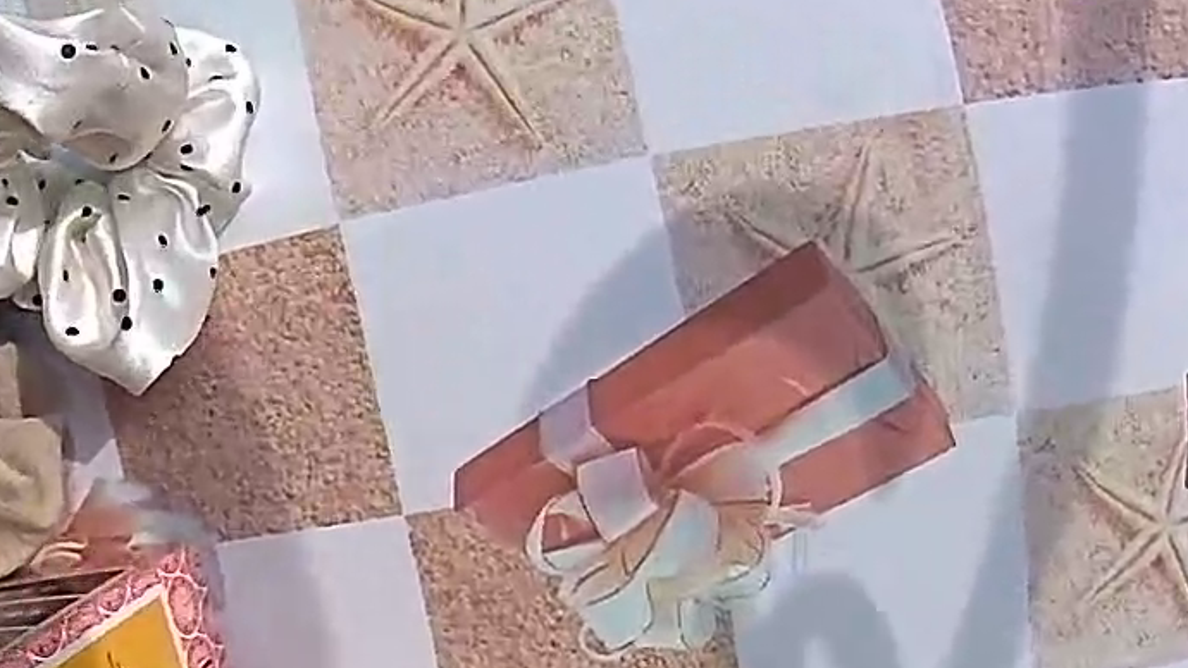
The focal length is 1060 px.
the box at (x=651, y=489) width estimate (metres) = 0.05
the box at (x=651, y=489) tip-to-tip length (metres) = 0.09
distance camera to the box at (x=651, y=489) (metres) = 0.22
